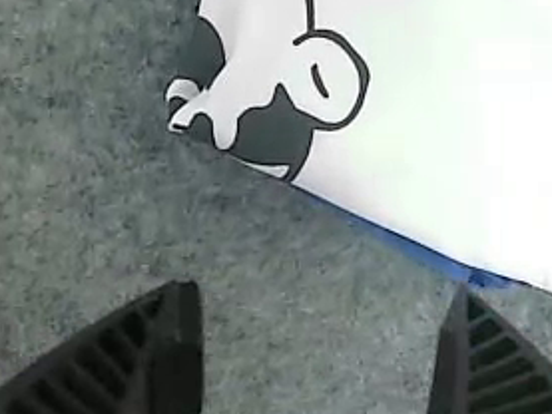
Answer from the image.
Depth-wise, the spot at pixel (477, 4) or the spot at pixel (511, 311): which comes first?
Answer: the spot at pixel (477, 4)
What distance is there between the spot at pixel (477, 4) and the spot at pixel (146, 401)? No need to be exact.
Answer: 0.18 m
For the spot at pixel (230, 223) and the spot at pixel (146, 401), whose distance to the camera is larger?
Answer: the spot at pixel (230, 223)
